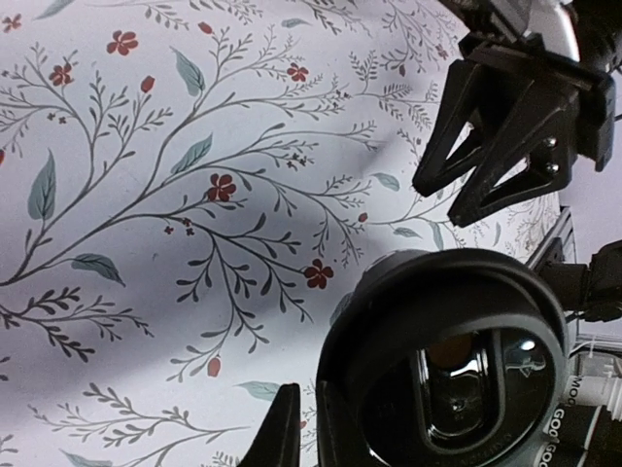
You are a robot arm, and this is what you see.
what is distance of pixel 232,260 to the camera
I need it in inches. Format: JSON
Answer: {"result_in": 6.4}
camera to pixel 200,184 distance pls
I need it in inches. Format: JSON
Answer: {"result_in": 6.2}
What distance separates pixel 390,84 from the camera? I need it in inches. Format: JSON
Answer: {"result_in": 9.1}
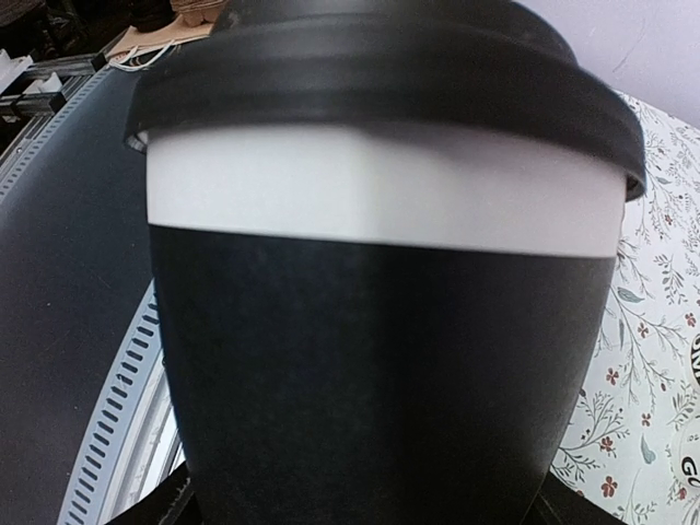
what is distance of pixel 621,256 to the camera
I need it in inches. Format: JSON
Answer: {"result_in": 12.0}
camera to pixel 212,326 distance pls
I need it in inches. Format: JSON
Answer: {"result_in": 1.9}
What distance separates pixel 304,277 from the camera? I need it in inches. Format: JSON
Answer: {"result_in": 1.7}
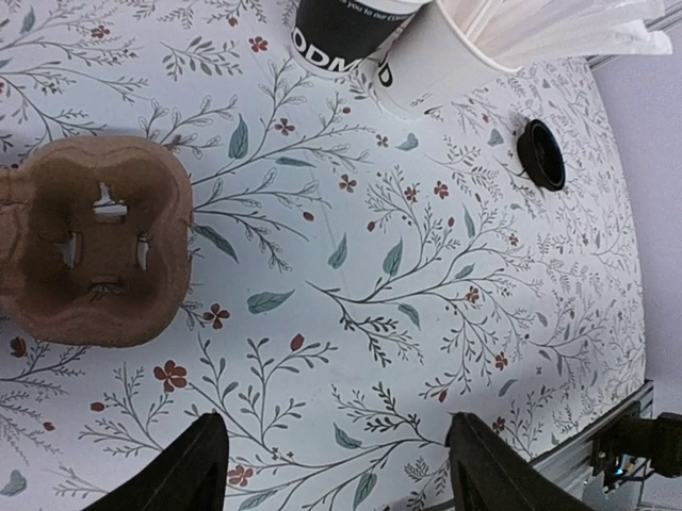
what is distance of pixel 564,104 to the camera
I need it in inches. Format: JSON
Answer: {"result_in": 18.8}
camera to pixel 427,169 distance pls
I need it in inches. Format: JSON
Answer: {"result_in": 12.0}
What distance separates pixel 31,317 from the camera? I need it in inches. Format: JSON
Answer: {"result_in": 5.0}
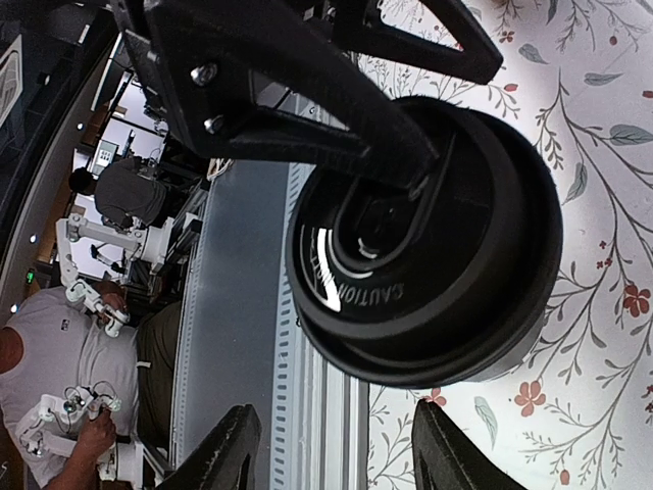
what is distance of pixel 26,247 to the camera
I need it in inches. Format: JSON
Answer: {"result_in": 127.5}
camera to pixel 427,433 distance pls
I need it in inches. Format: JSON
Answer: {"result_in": 3.3}
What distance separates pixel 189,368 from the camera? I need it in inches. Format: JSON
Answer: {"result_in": 22.8}
